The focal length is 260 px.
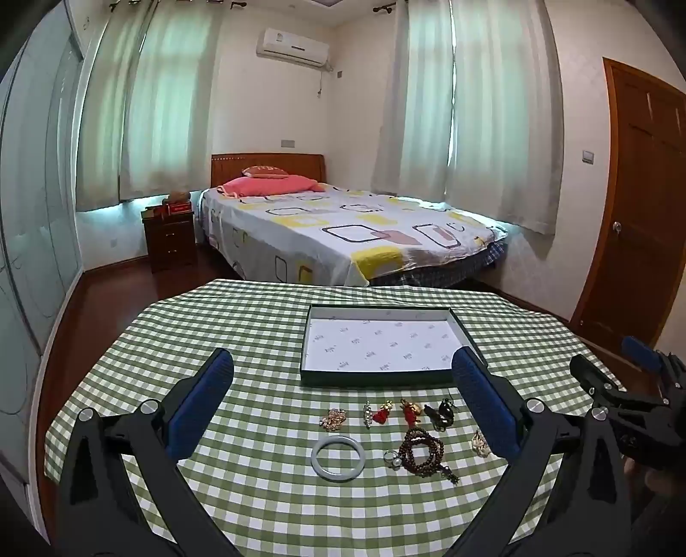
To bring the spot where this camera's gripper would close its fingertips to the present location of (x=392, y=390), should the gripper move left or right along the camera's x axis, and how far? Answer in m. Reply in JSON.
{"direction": "right", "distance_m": 0.081}

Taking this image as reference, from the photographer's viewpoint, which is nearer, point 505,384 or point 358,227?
point 505,384

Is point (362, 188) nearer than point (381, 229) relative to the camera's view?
No

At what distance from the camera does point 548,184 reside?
121.4cm

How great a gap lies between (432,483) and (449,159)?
208.6 centimetres

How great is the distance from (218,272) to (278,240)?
1.131 meters

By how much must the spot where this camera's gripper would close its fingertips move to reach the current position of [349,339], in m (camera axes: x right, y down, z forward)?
(0.013, 0.089, 0.387)

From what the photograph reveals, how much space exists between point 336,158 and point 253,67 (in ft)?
4.737

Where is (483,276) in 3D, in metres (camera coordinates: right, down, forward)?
(1.077, -0.005, 1.819)

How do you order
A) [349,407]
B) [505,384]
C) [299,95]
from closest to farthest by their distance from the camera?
[505,384] < [349,407] < [299,95]

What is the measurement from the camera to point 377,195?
2.327m

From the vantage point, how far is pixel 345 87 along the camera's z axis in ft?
7.900

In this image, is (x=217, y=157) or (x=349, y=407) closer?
(x=349, y=407)

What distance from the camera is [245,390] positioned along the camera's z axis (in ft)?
1.220

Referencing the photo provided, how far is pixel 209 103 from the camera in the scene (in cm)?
176.1

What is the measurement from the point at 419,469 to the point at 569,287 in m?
1.799

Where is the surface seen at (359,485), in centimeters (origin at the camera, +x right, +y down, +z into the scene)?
(1.9, 24.9, 24.1)

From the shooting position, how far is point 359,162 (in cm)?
257.6

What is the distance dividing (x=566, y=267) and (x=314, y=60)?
3.146 meters

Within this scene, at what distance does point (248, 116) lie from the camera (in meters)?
2.203

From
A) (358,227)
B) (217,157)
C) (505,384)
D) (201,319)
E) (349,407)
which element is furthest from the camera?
(217,157)

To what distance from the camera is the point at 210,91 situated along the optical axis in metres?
1.708

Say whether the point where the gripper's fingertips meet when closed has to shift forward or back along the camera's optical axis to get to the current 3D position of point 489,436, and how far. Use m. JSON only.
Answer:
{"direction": "back", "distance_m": 0.060}

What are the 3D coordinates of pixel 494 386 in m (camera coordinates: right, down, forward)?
(0.054, 0.040, 0.078)

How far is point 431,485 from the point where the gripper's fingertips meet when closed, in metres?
0.270

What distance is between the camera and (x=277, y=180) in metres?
2.204

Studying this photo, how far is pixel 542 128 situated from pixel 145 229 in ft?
9.645
